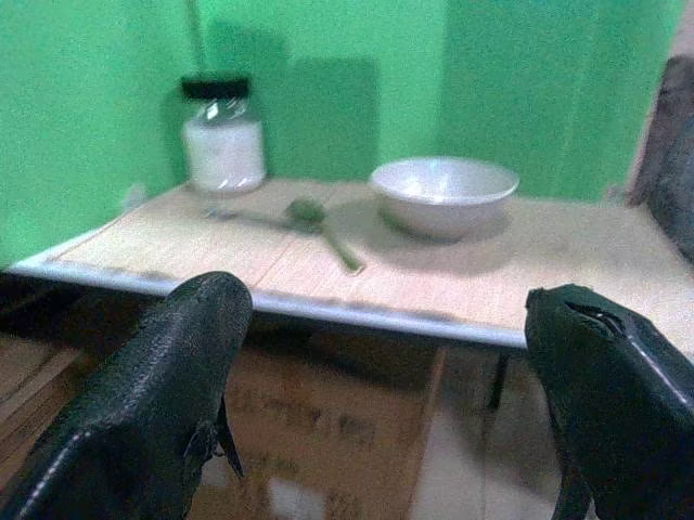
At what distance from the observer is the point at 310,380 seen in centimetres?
59.4

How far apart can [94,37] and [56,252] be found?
0.25 meters

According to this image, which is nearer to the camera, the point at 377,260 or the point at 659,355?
the point at 659,355

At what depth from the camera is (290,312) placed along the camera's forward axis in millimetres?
368

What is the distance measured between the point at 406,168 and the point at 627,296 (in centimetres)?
27.6

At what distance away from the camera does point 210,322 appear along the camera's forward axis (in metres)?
0.08

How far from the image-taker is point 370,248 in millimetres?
468

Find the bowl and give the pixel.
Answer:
(444, 195)

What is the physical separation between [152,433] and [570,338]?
71 millimetres

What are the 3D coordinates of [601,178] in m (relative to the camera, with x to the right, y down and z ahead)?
(0.327, -0.108, 0.567)

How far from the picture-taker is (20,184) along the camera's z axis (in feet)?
1.45

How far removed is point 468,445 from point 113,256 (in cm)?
83.6

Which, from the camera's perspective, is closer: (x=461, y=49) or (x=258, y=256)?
(x=258, y=256)

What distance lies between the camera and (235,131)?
58.9 cm

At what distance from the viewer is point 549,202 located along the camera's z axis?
1.953 ft

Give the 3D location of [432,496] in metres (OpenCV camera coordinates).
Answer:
(0.165, 0.471, 0.876)

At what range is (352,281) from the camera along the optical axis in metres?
0.41

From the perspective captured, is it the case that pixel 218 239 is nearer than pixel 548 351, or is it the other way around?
pixel 548 351
